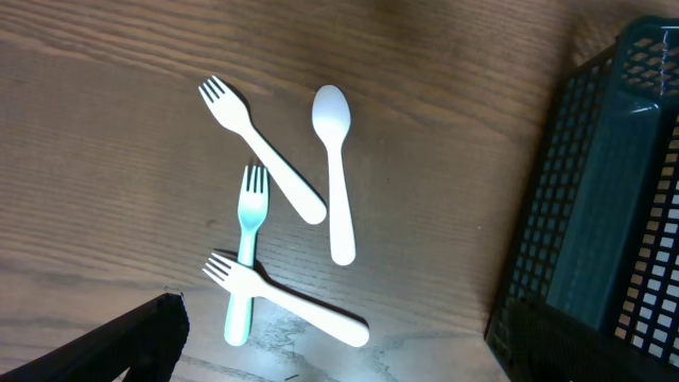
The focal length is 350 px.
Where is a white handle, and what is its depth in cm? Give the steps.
Location: (308, 203)
Opposite edges: (251, 131), (321, 221)
Size in the image = √((321 - 251)² + (221 - 131)²) = 114 px
Real size ≈ 10.2 cm
Distance from the camera = focal length · real size / size in the image = 350 · 10.2 / 114 = 31.3 cm
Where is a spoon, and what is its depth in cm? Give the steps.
Location: (331, 116)
Opposite edges: (330, 85), (336, 262)
Size in the image = √((336 - 330)² + (262 - 85)²) = 177 px
Real size ≈ 15.9 cm
Distance from the camera = focal length · real size / size in the image = 350 · 15.9 / 177 = 31.4 cm
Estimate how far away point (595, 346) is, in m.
0.061
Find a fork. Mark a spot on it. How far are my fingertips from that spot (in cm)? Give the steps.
Where the fingertips would meet: at (338, 313), depth ≈ 9.5 cm
Fork: at (227, 107), depth ≈ 30.0 cm
Ahead = object depth - fingertip depth = 30.0 - 9.5 = 20.5 cm
Right of the fingertips ≈ -9.9 cm
Down from the fingertips ≈ -10.7 cm
Distance = √(ahead² + right² + down²) = √(20.5² + (-9.9)² + (-10.7)²) = 25.2 cm
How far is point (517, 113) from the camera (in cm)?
31.7
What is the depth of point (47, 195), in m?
0.303
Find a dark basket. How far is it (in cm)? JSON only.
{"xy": [592, 260], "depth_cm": 31.8}
